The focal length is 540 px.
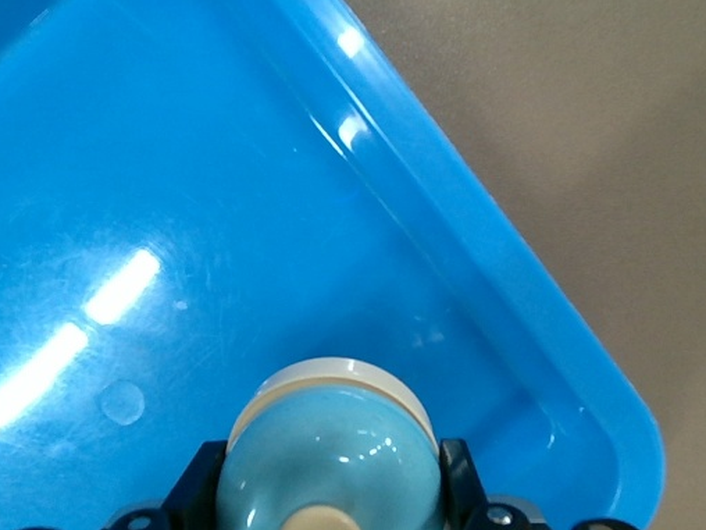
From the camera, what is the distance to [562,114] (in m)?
0.174

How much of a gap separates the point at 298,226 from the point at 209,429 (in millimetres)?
79

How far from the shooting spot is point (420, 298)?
0.182 m

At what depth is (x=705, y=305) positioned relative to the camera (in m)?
0.183

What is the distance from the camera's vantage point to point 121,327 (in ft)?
0.607

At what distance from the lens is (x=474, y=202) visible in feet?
0.486

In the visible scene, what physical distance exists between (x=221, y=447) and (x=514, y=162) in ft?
0.415

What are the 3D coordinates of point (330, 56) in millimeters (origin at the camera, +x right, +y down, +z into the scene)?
(-6, -55, 142)

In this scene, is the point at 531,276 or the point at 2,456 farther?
the point at 2,456

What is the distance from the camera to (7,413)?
190 mm

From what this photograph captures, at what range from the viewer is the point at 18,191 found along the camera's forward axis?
0.178 metres

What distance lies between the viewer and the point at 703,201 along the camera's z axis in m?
0.178

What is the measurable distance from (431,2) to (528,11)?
0.103ft

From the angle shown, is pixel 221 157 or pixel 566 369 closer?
pixel 566 369

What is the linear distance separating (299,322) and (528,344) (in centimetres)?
7.5

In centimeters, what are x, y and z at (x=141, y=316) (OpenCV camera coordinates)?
(-7.2, 1.8, 18.4)

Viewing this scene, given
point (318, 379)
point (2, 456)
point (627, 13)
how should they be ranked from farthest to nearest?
point (2, 456) → point (627, 13) → point (318, 379)

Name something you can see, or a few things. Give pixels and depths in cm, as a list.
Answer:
- blue bell (332, 480): 12.2 cm
